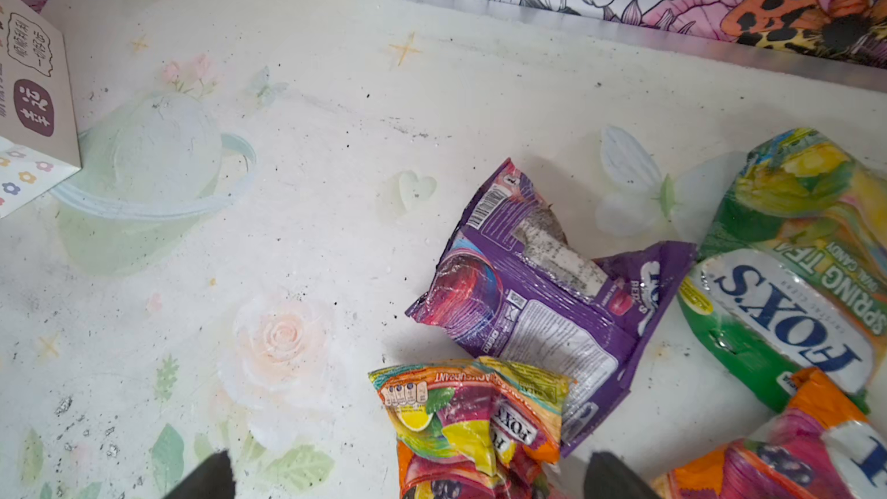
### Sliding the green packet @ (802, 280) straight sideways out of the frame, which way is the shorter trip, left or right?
right

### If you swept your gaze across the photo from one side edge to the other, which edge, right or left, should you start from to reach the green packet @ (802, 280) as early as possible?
right

